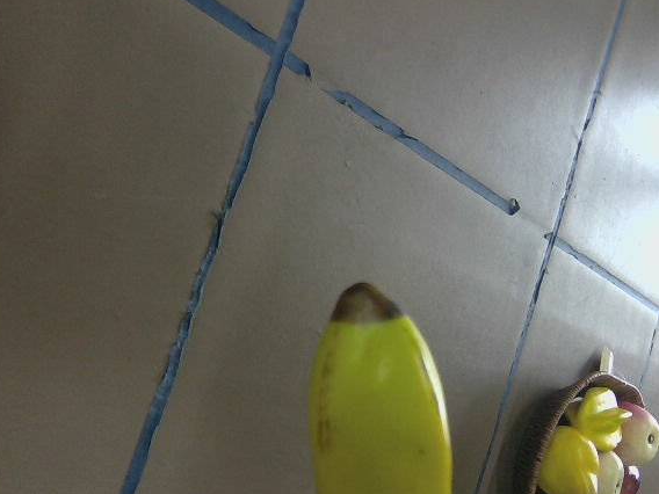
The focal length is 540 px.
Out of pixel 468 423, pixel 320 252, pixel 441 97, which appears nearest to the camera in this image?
pixel 320 252

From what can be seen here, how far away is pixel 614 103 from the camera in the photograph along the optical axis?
25.26 inches

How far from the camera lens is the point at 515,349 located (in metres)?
0.583

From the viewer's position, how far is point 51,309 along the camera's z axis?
27.9 cm

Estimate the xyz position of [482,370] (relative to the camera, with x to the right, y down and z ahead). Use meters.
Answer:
(0.155, 0.126, 0.546)

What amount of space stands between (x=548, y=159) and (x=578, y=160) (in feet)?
0.221

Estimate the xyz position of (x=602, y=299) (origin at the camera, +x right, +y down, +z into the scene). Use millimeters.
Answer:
(360, 70, 706)

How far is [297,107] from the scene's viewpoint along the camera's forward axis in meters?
0.356

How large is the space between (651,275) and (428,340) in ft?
1.684

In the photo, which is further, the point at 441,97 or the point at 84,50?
the point at 441,97

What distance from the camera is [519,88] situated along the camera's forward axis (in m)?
0.511

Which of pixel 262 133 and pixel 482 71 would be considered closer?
pixel 262 133

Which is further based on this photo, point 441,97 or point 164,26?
point 441,97

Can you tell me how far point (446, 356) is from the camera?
1.650 feet

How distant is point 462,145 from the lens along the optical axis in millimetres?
471

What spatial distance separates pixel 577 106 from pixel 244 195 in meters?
0.425

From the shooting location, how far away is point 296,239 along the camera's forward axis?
372mm

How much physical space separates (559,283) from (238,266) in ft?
1.411

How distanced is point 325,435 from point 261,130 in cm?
25.5

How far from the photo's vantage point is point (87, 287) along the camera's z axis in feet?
0.947

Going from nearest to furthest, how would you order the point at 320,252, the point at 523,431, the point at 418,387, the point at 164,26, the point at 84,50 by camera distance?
the point at 418,387
the point at 84,50
the point at 164,26
the point at 320,252
the point at 523,431

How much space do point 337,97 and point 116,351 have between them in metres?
0.216

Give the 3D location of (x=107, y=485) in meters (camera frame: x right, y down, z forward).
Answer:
(-0.128, 0.138, 0.313)
